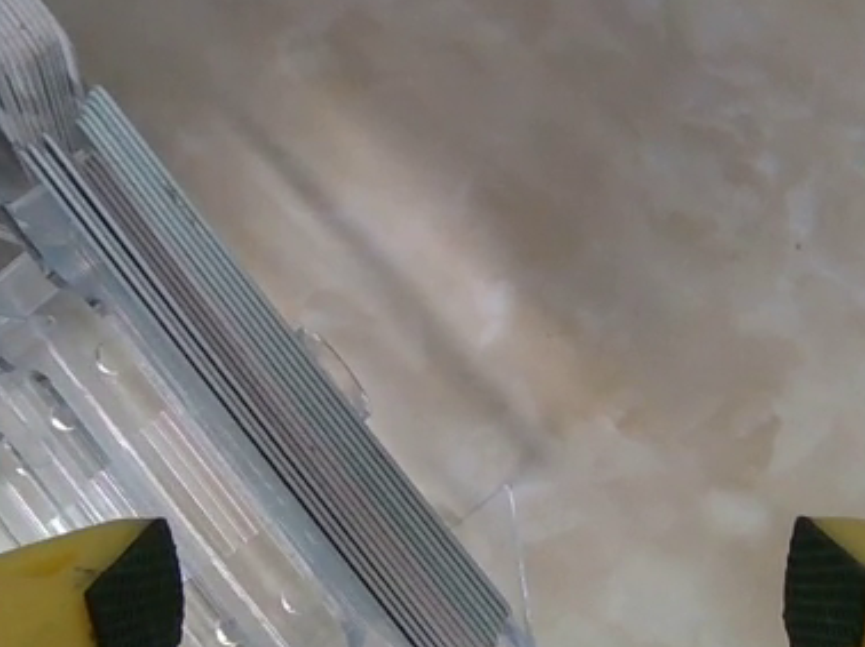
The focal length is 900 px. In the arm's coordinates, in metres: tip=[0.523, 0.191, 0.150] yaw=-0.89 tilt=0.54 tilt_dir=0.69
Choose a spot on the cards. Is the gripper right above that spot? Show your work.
Cards: at (273, 421)
Spot straight below the gripper: (481, 411)
Gap right in the picture ≈ -0.026 m
Gap up in the picture ≈ 0.012 m
Picture right, in the arm's axes = (cos(yaw), sin(yaw)) = (cos(-0.89), sin(-0.89)) = (0.629, -0.777)
Picture up, in the arm's axes = (-sin(yaw), cos(yaw)) = (0.777, 0.629)
Move = gap right * picture right + gap up * picture up = -0.026 * (0.629, -0.777) + 0.012 * (0.777, 0.629) = (-0.007, 0.028) m
New position = tip + move = (0.523, 0.191) + (-0.007, 0.028) = (0.516, 0.219) m
Length of the move = sqrt((-0.007)^2 + 0.028^2) = 0.029 m
Lined up (within 0.02 m)? 0.029 >= 0.02, so no
